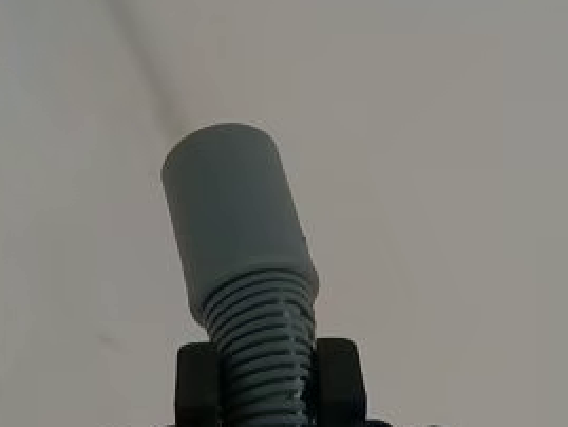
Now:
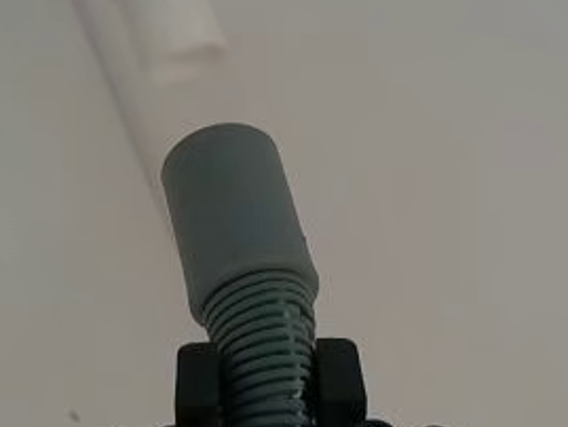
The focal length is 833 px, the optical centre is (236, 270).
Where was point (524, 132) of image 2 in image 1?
[548, 43]
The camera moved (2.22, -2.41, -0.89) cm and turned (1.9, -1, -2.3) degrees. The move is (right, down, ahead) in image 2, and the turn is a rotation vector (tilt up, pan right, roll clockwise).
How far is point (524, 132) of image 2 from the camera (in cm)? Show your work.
Match in image 1: (548, 43)
Lens distortion: small
Corrected for the turn = (548, 43) rotated by (-1.9, 1, 2.3) degrees = (570, 84)
Disparity in y = 84 - 132 = -48 px
Pixels from centre = 84 - 270 = -186 px
Depth = (focal length × move down - pixels from centre × move ahead) / disparity = (833 × (-2.41) - (-186) × (-0.89)) / (-48) = (-2007.53 - 165.54) / (-48) = -2173.07 / (-48) = 45.3 cm
